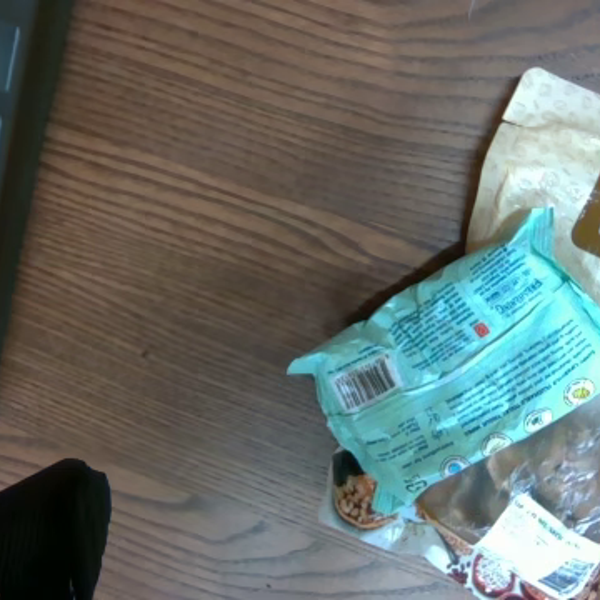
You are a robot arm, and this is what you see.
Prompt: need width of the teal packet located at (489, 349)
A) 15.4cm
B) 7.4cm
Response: B

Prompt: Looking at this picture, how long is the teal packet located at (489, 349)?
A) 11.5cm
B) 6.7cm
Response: A

